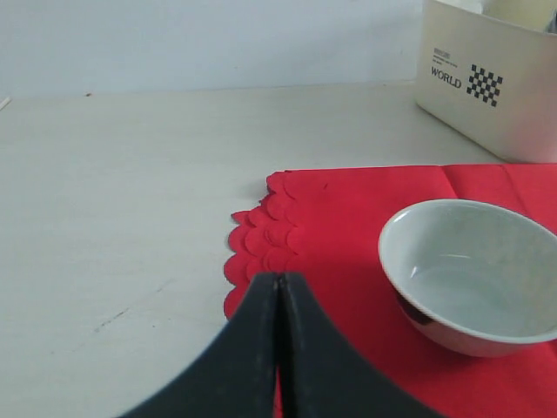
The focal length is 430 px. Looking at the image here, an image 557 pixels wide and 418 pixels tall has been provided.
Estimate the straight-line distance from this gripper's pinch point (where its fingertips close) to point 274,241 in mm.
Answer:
262

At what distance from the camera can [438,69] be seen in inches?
20.82

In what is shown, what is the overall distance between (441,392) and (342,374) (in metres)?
0.24

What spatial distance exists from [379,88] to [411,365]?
18.30 inches

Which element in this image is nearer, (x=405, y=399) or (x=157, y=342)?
(x=405, y=399)

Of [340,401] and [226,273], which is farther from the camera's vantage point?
[226,273]

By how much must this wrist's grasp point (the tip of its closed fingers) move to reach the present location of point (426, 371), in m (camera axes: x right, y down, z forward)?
(0.095, 0.085, 0.159)

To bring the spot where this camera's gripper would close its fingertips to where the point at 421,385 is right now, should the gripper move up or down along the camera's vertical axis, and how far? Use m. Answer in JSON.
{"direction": "down", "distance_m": 0.091}

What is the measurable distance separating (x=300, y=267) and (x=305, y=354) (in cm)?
27.9

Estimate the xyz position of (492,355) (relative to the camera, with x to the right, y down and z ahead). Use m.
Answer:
(0.131, 0.101, 0.263)

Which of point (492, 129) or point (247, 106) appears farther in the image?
point (247, 106)

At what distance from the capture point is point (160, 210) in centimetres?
42.9

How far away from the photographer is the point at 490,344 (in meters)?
0.24

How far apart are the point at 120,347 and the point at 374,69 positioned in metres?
0.53

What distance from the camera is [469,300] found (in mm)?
320

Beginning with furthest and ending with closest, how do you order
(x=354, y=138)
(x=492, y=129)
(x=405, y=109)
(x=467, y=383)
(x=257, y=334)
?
(x=405, y=109) > (x=354, y=138) > (x=492, y=129) > (x=467, y=383) > (x=257, y=334)

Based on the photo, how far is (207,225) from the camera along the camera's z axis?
0.41m

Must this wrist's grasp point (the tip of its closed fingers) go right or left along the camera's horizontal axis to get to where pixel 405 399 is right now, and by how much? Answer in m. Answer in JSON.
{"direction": "right", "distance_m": 0.017}

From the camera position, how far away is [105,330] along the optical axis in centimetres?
31.6

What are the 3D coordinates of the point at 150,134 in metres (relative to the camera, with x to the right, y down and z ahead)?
(-0.163, -0.071, 0.557)

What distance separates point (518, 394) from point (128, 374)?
248mm

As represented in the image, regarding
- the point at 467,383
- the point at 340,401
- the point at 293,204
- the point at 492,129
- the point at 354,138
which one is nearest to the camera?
the point at 340,401

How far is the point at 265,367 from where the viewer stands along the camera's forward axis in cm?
7.3

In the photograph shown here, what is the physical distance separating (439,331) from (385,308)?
58mm

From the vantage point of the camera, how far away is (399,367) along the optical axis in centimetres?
28.2

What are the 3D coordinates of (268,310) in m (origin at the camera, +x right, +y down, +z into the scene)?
(-0.002, 0.026, 0.093)

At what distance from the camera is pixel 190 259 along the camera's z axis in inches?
14.63
